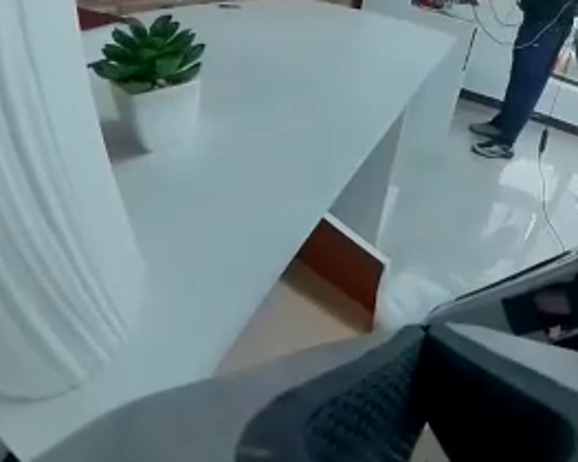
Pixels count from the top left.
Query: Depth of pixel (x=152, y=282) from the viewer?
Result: Maybe 16.6 centimetres.
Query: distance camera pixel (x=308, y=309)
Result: The depth is 46.0 centimetres.
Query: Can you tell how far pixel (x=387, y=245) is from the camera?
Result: Maybe 126.6 centimetres.
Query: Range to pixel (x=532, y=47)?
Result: Roughly 130.5 centimetres.
